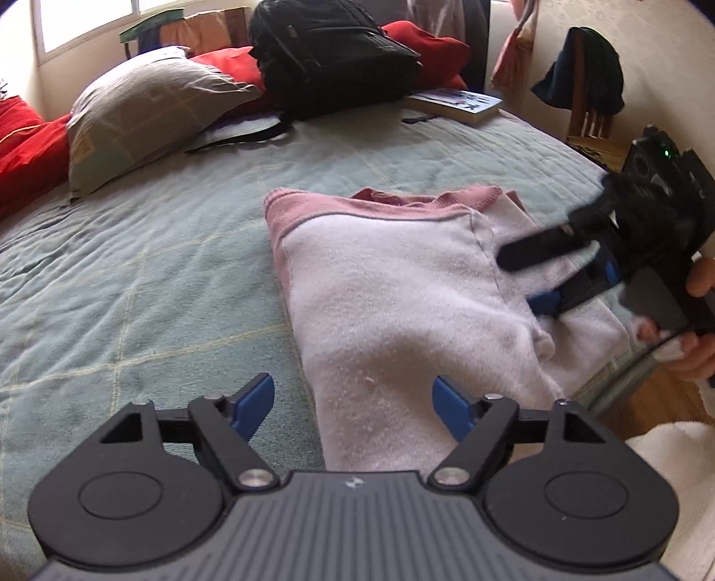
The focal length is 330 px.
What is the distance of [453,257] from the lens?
247mm

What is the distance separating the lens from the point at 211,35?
46.65 inches

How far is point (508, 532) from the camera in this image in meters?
0.043

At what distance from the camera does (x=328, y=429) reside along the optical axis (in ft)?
0.541

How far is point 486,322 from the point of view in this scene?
0.188m

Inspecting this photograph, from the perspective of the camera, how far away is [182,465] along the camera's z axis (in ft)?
0.195

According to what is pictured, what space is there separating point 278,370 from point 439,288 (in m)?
0.127

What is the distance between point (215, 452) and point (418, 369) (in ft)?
0.402

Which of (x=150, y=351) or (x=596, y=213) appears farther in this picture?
(x=150, y=351)

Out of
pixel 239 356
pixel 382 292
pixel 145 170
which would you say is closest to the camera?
pixel 382 292

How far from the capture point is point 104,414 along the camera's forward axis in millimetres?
196

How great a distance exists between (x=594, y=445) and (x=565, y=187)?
21.85 inches

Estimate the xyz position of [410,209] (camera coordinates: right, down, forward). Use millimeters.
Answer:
(54, -88, 307)

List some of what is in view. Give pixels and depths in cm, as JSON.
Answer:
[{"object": "folded pink-and-white sweater", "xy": [402, 286], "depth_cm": 21.2}, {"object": "green bedspread", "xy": [133, 277], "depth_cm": 30.6}]

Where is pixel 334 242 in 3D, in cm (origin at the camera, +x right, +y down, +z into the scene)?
(-1.4, -4.4, 24.3)

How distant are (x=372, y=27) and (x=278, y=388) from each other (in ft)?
2.642

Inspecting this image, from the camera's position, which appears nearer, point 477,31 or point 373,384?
point 373,384

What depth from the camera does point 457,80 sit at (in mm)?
955
